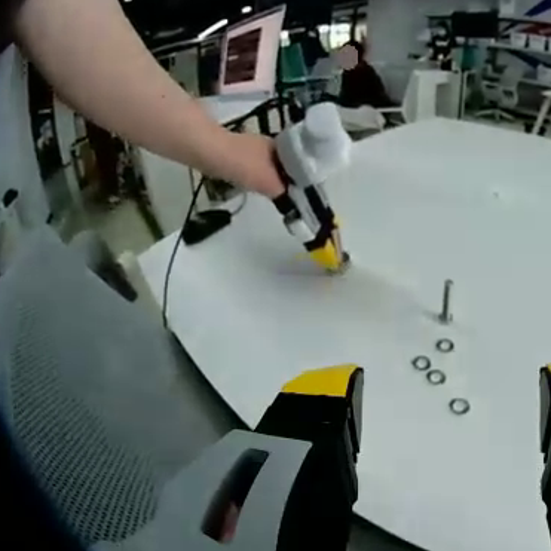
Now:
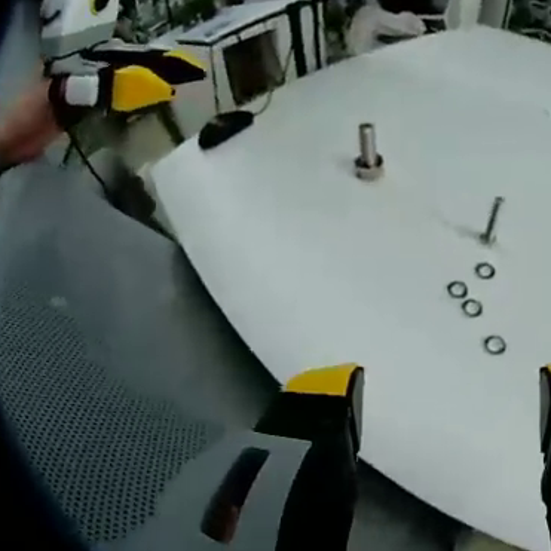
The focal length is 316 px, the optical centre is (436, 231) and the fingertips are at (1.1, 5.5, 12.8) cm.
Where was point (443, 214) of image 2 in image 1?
[406, 297]
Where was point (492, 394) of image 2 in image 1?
[461, 449]
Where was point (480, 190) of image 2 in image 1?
[437, 275]
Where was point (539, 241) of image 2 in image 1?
[494, 313]
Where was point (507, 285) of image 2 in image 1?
[467, 355]
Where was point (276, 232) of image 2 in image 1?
[259, 323]
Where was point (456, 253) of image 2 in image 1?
[418, 331]
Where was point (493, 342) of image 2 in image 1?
[457, 403]
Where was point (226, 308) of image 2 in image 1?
[219, 387]
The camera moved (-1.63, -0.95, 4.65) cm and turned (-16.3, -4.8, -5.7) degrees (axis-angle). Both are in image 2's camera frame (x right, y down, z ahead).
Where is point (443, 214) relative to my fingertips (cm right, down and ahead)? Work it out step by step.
Same point in image 1: (406, 297)
Lens distortion: too large to triangulate
Estimated depth ≈ 34.4 cm
Right of the camera = (x - centre x) * depth / focal length = (443 - 436) * 34.4 / 316 = 0.8 cm
Down from the camera = (y - centre y) * depth / focal length = (214 - 231) * 34.4 / 316 = -1.9 cm
Offset = (right, down, depth) - fingertips = (0.8, -1.9, 34.4) - (1.1, 5.5, 12.8) = (-0.3, -7.4, 21.6) cm
Between the fingers? no
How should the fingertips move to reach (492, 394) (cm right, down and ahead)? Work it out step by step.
Same point in image 1: (461, 449)
Lens distortion: too large to triangulate
Estimated depth ≈ 22.2 cm
Right of the camera ≈ 4.4 cm
Down from the camera ≈ 12.8 cm
Offset = (right, down, depth) - fingertips = (4.4, 12.8, 22.2) - (1.1, 5.5, 12.8) = (3.3, 7.3, 9.4) cm
Between the fingers? no
